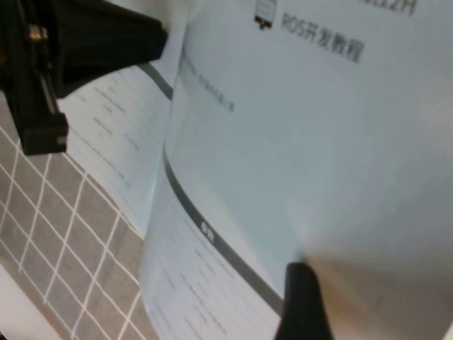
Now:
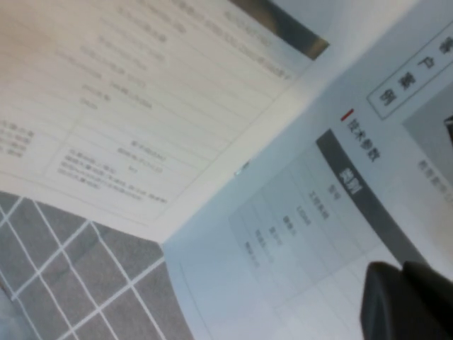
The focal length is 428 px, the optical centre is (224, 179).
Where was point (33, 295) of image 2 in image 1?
[82, 327]
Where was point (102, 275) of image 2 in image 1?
[122, 288]
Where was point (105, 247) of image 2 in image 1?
[119, 265]
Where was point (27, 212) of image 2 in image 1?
[67, 259]
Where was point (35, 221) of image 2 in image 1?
[72, 264]
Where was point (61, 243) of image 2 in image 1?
[92, 274]
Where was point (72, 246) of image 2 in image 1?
[99, 274]
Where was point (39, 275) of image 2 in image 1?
[82, 308]
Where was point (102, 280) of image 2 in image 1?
[122, 293]
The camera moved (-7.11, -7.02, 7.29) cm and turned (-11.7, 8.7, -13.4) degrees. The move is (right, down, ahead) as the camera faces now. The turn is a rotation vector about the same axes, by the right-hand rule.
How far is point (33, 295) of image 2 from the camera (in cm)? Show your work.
Match in image 1: (82, 327)
Lens distortion: small
Without the rotation = (82, 327) rotated by (11.7, -8.7, 13.4) degrees = (-8, 197)
Parallax in y = 197 - 295 = -98 px
Pixels from centre = 197 - 179 = 18 px
Depth = (focal length × move down - pixels from centre × move ahead) / parallax = (428 × (-7.02) - 18 × 7.29) / (-98) = (-3004.56 - 131.22) / (-98) = -3135.78 / (-98) = 32.0 cm
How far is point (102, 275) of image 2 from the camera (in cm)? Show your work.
Match in image 1: (122, 288)
Lens distortion: small
Without the rotation = (122, 288) rotated by (11.7, -8.7, 13.4) degrees = (41, 167)
Parallax in y = 167 - 275 = -108 px
Pixels from centre = 167 - 179 = -12 px
Depth = (focal length × move down - pixels from centre × move ahead) / parallax = (428 × (-7.02) - (-12) × 7.29) / (-108) = (-3004.56 - (-87.48)) / (-108) = -2917.08 / (-108) = 27.0 cm
